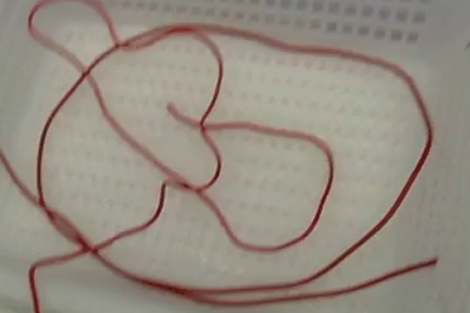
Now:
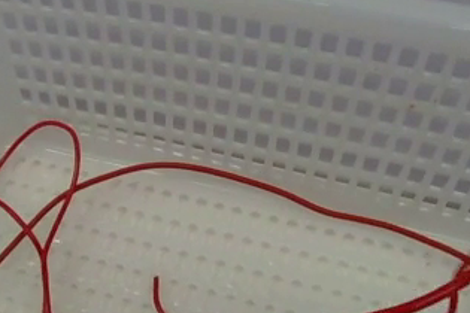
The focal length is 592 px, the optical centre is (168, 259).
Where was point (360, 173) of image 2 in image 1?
[311, 14]
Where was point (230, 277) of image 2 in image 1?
[223, 100]
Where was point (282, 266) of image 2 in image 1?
[260, 88]
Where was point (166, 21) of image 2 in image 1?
out of view
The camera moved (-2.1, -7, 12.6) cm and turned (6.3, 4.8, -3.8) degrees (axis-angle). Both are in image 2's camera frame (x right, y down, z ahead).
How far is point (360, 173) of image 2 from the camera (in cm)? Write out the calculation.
Same point in image 1: (311, 14)
Lens distortion: small
Without the rotation = (311, 14) rotated by (-6.3, -4.8, 3.8) degrees = (268, 98)
Shift in x = 268 - 360 = -92 px
Pixels from centre = 268 - 168 = 100 px
Depth = (focal length * move right - pixels from centre * move ahead) / shift = (592 * (-2.1) - 100 * 12.6) / (-92) = (-1243.2 - 1260) / (-92) = -2503.2 / (-92) = 27.2 cm
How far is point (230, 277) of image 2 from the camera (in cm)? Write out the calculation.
Same point in image 1: (223, 100)
Lens distortion: small
Without the rotation = (223, 100) rotated by (-6.3, -4.8, 3.8) degrees = (181, 171)
Shift in y = 171 - 277 = -106 px
Pixels from centre = 171 - 259 = -88 px
Depth = (focal length * move down - pixels from centre * move ahead) / shift = (592 * (-7) - (-88) * 12.6) / (-106) = (-4144 - (-1108.8)) / (-106) = -3035.2 / (-106) = 28.6 cm
